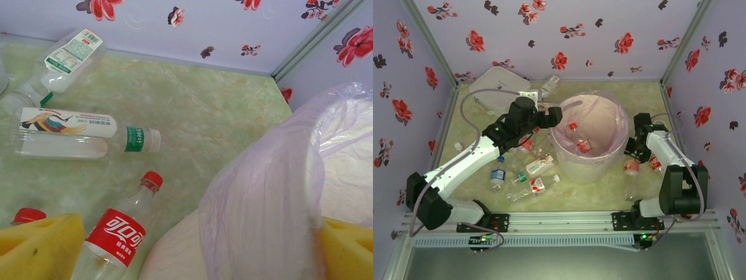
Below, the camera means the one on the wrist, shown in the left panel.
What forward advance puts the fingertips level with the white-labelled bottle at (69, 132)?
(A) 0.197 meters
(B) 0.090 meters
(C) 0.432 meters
(A)
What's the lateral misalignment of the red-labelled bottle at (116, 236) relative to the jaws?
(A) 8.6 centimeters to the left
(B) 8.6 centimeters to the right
(A)
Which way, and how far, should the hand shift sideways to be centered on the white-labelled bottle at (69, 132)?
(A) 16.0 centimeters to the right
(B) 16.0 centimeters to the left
(B)
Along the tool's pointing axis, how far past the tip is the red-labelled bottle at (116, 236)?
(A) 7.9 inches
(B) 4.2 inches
(B)
